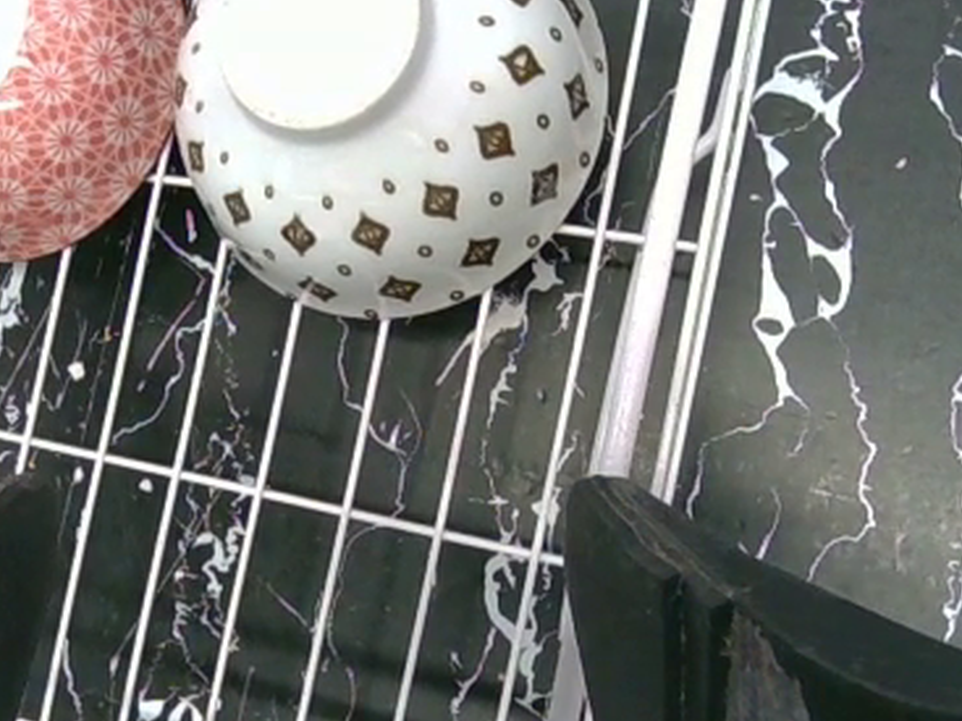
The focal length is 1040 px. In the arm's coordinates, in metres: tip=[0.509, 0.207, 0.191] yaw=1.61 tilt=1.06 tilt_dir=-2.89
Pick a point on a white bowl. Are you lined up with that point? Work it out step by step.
White bowl: pixel (397, 66)
Spot straight below the gripper: (524, 507)
Gap right in the picture: about -0.005 m
Gap up in the picture: about 0.092 m
Picture right, in the arm's axes = (cos(yaw), sin(yaw)) = (cos(1.61), sin(1.61)) = (-0.039, 0.999)
Picture up, in the arm's axes = (-sin(yaw), cos(yaw)) = (-0.999, -0.039)
Move = gap right * picture right + gap up * picture up = -0.005 * (-0.039, 0.999) + 0.092 * (-0.999, -0.039) = (-0.092, -0.009) m
New position = tip + move = (0.509, 0.207) + (-0.092, -0.009) = (0.417, 0.198) m
Distance to move = sqrt((-0.092)^2 + (-0.009)^2) = 0.092 m
Lined up (within 0.02 m)? 0.092 >= 0.02, so no
